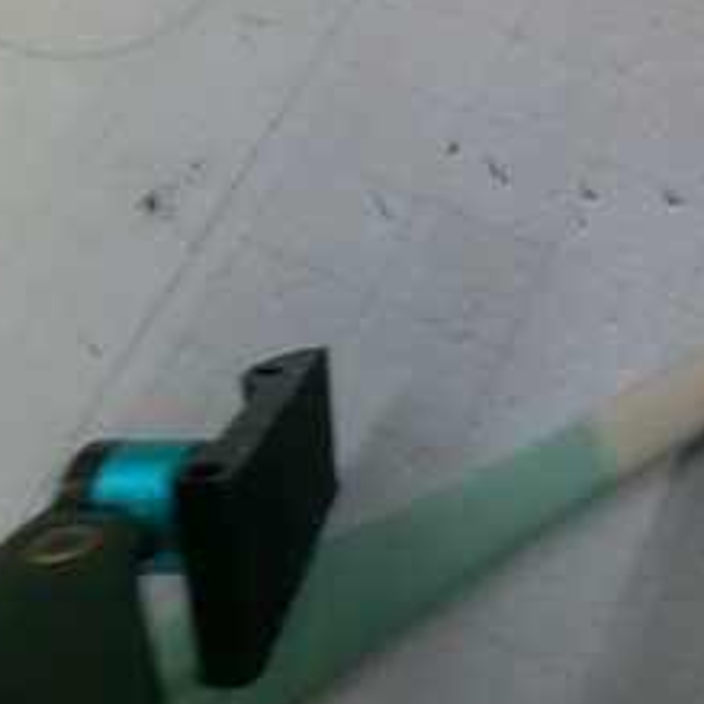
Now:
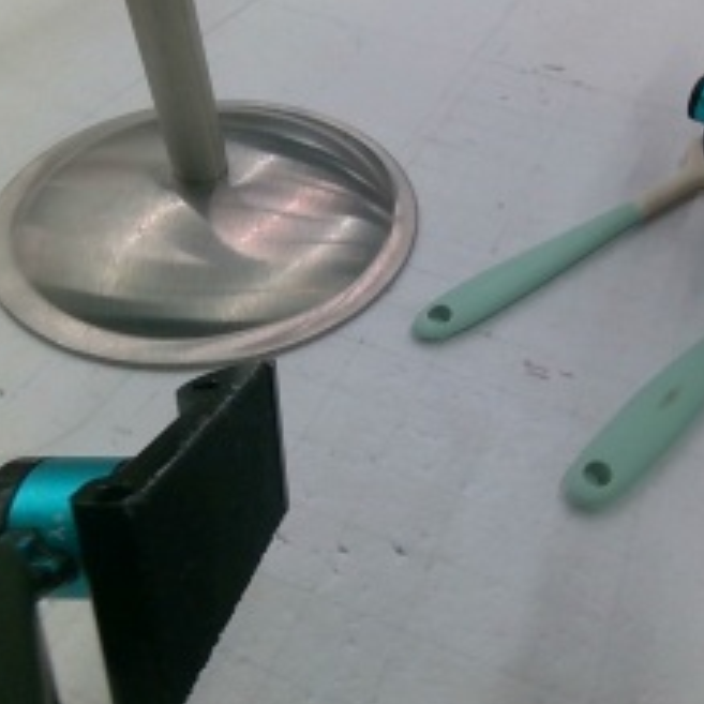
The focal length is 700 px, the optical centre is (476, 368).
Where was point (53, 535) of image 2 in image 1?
on the gripper
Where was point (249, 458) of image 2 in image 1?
on the gripper
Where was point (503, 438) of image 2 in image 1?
out of view
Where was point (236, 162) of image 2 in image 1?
out of view
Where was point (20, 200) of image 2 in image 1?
out of view
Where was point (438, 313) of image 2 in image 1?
out of view
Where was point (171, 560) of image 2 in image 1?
on the gripper
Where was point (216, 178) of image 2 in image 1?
out of view
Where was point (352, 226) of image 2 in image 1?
out of view
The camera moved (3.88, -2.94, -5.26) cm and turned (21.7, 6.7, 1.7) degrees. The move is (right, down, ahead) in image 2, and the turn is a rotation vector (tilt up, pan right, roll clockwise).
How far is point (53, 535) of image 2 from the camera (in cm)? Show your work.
Match in image 1: it moves with the camera, so can't triangulate
Depth ≈ 7.4 cm
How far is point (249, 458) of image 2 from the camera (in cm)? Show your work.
Match in image 1: it moves with the camera, so can't triangulate
Depth ≈ 9.1 cm
